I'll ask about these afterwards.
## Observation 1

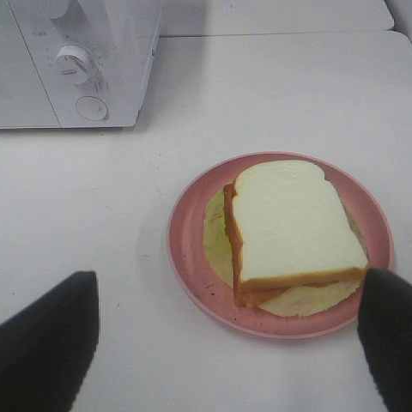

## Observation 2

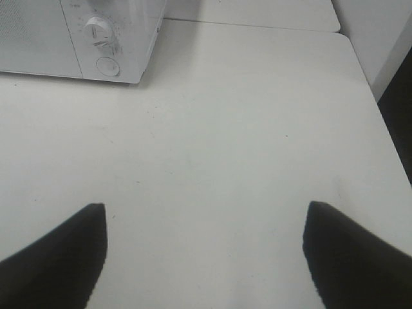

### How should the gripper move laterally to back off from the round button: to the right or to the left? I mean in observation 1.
Right

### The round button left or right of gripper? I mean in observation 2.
Left

